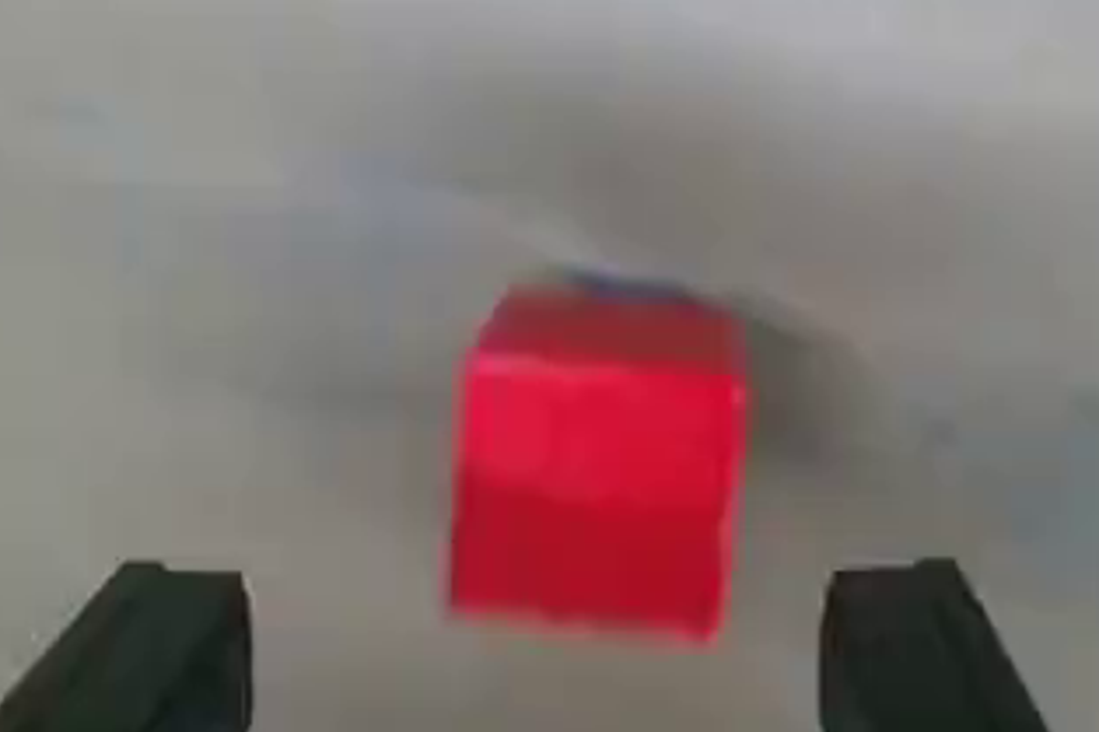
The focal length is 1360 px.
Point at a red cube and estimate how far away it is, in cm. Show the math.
Location: (600, 439)
Endpoints: (460, 439), (741, 472)
Size in pixels = √((741 − 460)² + (472 − 439)²) = 283 px
Real size ≈ 4.9 cm
Depth = focal length × real size ÷ size in pixels = 1360 × 4.9 ÷ 283 = 23.5 cm
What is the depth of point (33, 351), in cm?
34.7
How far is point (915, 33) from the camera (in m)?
0.326
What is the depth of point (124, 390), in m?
0.347
